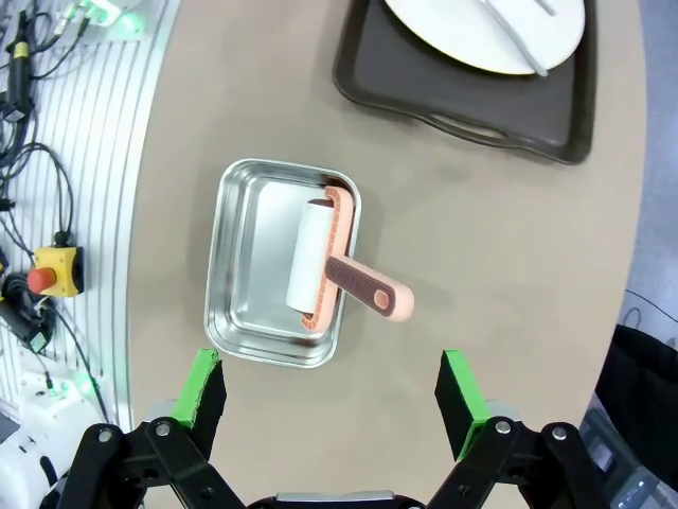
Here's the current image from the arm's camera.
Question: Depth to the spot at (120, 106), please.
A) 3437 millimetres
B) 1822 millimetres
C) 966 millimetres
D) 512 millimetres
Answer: D

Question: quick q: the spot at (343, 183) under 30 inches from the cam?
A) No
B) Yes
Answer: B

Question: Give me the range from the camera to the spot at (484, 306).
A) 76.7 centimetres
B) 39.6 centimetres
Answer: B

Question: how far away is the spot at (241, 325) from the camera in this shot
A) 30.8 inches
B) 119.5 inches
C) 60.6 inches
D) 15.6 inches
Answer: D

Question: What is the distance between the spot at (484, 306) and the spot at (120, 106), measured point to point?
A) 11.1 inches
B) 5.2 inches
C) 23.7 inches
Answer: C

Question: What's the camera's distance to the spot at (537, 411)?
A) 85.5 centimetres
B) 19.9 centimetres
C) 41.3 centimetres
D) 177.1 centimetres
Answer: C

